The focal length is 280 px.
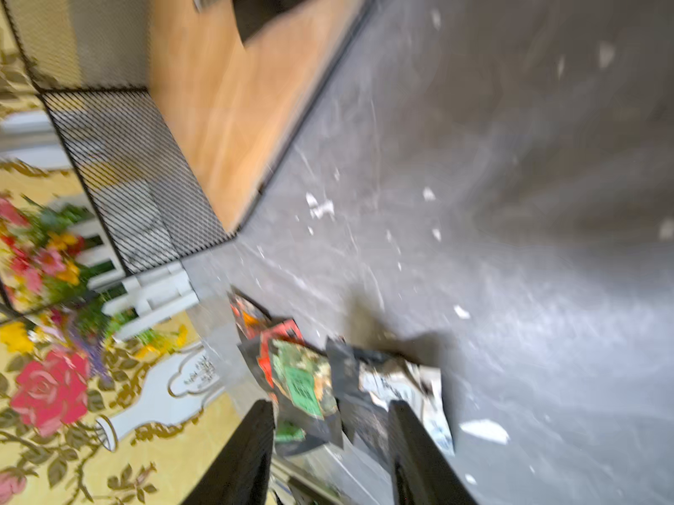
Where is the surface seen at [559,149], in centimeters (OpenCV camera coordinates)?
(7.3, -3.2, 9.7)

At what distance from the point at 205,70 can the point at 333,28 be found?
11.7cm

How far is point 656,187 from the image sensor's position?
8.5cm

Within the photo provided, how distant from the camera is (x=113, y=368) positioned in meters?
0.510

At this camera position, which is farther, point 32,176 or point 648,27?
point 32,176

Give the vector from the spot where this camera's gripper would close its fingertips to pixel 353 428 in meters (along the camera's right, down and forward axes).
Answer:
(0.018, 0.095, 0.158)

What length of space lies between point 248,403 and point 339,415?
0.296 m

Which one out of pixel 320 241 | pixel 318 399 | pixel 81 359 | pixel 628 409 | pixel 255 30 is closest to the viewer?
pixel 628 409

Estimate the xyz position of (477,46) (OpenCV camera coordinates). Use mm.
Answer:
(48, -67, 101)

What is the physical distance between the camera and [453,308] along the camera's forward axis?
14.5cm

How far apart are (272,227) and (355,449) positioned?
206 mm

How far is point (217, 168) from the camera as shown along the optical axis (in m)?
0.234

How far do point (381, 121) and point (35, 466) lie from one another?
0.691 meters

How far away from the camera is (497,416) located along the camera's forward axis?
5.86 inches

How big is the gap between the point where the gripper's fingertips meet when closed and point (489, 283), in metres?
0.087

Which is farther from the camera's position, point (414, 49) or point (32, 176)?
point (32, 176)

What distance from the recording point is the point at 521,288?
12.0 centimetres

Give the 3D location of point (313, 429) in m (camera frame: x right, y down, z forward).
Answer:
(-0.023, 0.162, 0.277)

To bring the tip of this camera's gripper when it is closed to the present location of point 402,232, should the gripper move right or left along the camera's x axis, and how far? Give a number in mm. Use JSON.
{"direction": "right", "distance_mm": 38}

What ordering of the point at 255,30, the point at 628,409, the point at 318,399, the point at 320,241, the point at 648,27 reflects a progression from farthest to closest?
the point at 318,399 > the point at 320,241 > the point at 255,30 > the point at 628,409 > the point at 648,27

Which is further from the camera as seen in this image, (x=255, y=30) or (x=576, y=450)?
(x=255, y=30)

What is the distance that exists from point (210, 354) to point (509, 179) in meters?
0.591

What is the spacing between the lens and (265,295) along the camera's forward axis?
0.933ft

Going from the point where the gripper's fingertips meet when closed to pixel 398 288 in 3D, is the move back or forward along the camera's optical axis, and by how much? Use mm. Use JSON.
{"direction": "forward", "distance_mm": 69}

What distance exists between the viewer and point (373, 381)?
201 millimetres

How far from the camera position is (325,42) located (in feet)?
0.431

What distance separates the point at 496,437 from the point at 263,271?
0.679ft
